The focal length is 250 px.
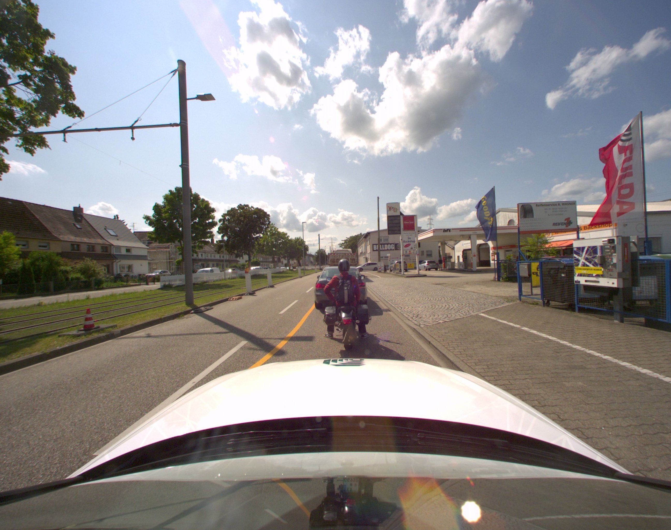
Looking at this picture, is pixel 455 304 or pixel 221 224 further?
pixel 221 224

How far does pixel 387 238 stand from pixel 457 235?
20.2 m

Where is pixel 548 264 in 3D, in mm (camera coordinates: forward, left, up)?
(7115, -5912, -14)

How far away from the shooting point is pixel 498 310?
6.99 metres

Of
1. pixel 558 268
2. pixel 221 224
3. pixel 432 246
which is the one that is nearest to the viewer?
pixel 558 268

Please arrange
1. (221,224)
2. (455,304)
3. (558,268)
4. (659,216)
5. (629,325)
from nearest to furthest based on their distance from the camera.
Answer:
(629,325)
(558,268)
(455,304)
(659,216)
(221,224)

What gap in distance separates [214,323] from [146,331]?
168 cm

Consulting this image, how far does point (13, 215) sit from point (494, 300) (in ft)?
151

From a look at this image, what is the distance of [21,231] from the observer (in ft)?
88.6

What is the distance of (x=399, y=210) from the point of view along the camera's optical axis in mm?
25429

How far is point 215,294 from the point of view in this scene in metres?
15.0

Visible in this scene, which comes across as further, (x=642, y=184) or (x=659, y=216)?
(x=659, y=216)

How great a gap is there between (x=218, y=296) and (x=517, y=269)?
44.7ft

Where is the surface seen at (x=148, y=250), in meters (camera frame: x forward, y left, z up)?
(46.44, 35.50, 2.45)

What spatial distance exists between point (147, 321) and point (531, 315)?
10360mm

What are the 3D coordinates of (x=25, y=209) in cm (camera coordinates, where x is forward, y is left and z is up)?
(2956, 3701, 629)

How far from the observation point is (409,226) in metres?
25.5

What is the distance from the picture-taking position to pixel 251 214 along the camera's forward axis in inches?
1560

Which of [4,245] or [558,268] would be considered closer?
[558,268]

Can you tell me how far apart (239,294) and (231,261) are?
6622cm

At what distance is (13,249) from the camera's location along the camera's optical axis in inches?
880

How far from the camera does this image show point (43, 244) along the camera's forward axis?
93.2 ft

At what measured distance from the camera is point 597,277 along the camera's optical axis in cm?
543
